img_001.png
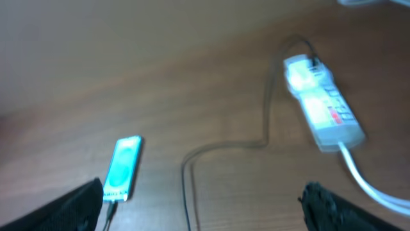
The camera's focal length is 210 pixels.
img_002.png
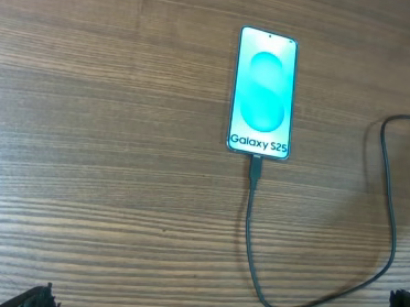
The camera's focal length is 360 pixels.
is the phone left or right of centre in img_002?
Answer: right
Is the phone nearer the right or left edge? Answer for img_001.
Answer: left
